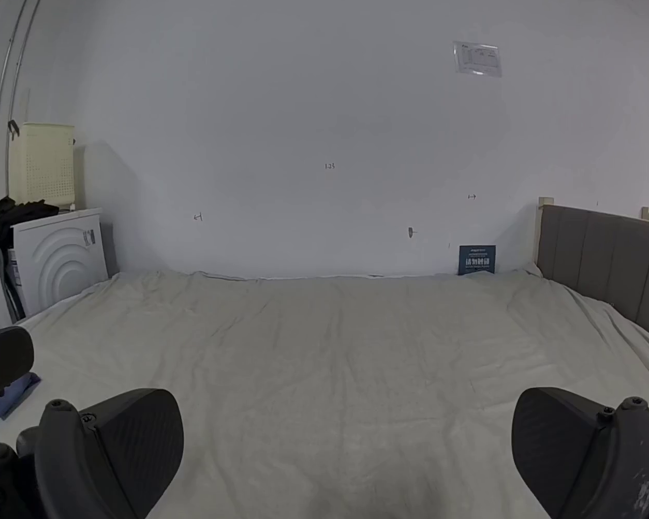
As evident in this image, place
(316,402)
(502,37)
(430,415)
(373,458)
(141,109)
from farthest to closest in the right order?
(141,109), (502,37), (316,402), (430,415), (373,458)

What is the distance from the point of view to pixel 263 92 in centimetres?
114.5

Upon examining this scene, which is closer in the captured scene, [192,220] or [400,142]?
[400,142]

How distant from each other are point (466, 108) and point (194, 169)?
4.140 feet

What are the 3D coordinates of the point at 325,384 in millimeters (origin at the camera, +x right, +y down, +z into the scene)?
(-1, 236, 527)

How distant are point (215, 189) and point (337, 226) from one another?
1.931ft

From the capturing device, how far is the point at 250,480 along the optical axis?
319 mm

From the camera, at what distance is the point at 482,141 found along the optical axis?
1.07 m

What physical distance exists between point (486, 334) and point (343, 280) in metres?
0.61

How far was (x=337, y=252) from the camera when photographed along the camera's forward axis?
4.154 ft

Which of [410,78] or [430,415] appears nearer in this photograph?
[430,415]

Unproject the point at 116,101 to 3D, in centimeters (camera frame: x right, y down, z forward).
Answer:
(-120.2, -86.9, 124.1)

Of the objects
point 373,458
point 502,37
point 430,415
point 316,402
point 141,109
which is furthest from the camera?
point 141,109

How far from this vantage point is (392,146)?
1.14 meters

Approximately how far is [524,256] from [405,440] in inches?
45.14

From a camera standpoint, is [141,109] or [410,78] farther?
[141,109]

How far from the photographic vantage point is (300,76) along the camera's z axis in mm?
1108

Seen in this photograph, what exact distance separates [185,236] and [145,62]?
1.00 m

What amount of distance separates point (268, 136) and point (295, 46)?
0.44 m

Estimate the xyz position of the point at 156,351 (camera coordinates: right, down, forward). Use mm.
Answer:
(-410, 224, 621)

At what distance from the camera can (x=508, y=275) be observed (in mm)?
1051

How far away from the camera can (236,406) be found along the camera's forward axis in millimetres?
466

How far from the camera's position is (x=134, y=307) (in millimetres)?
872
